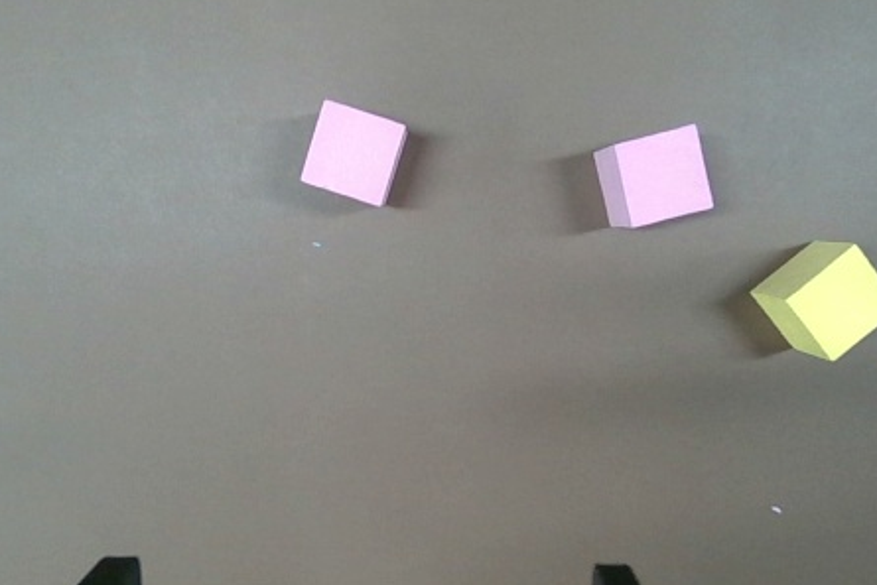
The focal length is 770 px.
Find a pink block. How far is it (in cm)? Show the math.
Pixel: (355, 148)
Edges: (313, 140), (395, 166)
Apparent size = sqrt((395 - 313)^2 + (166 - 140)^2) = 86 px
True size: about 6.1 cm
Distance from the camera = focal length * true size / apparent size = 770 * 6.1 / 86 = 54.6 cm
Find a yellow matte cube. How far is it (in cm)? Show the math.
Pixel: (828, 296)
Edges: (793, 256), (859, 340)
Apparent size = sqrt((859 - 793)^2 + (340 - 256)^2) = 107 px
True size: about 8.0 cm
Distance from the camera = focal length * true size / apparent size = 770 * 8.0 / 107 = 57.6 cm
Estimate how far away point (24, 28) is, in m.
0.588
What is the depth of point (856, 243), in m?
0.602
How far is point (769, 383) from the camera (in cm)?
61.8
